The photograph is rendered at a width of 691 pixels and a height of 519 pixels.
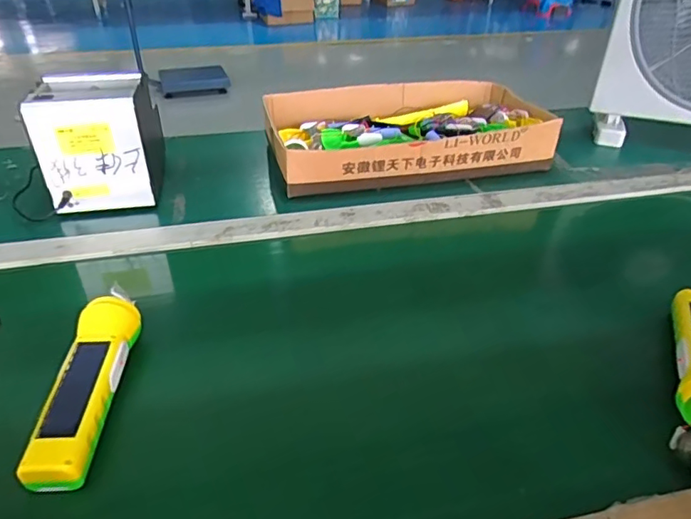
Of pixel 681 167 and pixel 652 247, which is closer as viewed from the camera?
pixel 681 167

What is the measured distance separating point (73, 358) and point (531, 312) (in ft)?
3.31

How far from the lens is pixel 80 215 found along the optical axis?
2.206 ft

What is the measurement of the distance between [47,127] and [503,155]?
23.30 inches

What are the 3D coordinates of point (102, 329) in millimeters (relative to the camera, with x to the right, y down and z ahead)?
(-212, 61, 456)

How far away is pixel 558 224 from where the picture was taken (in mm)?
1025

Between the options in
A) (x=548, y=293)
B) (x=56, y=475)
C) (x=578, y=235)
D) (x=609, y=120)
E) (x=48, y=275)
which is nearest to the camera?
(x=56, y=475)

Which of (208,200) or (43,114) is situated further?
(208,200)

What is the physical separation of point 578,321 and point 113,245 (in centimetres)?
94.5

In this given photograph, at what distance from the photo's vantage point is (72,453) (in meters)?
0.37

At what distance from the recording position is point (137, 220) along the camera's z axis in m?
0.69

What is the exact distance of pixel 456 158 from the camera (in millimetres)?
736

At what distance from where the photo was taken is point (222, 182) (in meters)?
0.75

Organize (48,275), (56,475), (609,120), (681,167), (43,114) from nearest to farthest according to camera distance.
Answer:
(56,475) → (43,114) → (48,275) → (681,167) → (609,120)

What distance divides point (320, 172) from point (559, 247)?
596mm

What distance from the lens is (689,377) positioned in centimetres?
43.8

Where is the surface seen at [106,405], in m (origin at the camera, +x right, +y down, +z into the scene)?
(-0.191, 0.116, 0.417)

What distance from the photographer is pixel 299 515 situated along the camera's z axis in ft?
1.25

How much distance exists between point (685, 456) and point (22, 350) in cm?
72.3

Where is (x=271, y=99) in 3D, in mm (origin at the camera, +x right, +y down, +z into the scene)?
(-119, -256, 836)

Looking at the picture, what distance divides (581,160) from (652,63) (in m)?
0.17

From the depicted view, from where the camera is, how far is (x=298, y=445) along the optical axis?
0.46 metres

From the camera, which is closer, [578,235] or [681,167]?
[681,167]
